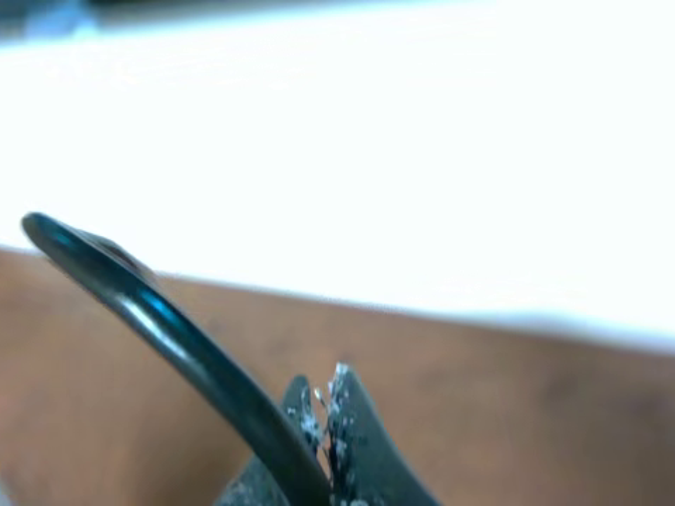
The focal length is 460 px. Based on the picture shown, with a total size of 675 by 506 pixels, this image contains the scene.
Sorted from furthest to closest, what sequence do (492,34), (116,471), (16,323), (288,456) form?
(16,323) → (116,471) → (492,34) → (288,456)

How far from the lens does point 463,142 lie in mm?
433

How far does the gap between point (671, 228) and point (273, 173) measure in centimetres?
39.9

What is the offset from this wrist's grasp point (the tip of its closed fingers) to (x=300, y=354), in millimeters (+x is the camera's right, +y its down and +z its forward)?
(-44, 100, 505)

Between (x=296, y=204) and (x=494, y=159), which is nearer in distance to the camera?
(x=494, y=159)

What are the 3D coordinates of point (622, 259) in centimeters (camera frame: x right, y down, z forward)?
(28.0, 0.6, 46.3)

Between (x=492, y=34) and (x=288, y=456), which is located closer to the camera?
(x=288, y=456)

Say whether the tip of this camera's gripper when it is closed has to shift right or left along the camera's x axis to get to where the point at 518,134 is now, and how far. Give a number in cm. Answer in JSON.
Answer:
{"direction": "right", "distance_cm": 16.5}

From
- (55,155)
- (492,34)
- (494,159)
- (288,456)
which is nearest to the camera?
(288,456)

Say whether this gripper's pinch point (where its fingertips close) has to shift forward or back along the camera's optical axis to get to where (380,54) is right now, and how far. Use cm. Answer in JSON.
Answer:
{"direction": "forward", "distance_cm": 30.9}

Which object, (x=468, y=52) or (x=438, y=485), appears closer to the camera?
(x=468, y=52)

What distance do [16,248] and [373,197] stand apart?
2.603 ft

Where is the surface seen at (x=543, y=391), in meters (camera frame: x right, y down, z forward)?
(0.227, 0.154, 0.517)

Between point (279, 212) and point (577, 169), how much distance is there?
33.0 cm

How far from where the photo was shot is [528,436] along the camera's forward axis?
0.484 m

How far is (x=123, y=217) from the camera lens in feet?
2.289

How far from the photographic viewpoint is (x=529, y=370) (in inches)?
21.14

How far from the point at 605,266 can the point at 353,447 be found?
1.607ft

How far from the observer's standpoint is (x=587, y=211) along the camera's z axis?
44.1 cm

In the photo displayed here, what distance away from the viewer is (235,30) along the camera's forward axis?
43.1 cm

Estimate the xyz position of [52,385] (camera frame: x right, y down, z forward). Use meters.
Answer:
(-0.405, 0.189, 0.623)

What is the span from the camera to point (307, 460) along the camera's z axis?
0.202 feet

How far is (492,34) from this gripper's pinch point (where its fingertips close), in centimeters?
36.8

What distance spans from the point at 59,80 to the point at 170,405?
434 millimetres

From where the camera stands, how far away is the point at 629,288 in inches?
19.06

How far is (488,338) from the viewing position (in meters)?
0.576

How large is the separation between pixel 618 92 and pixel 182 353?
0.415 metres
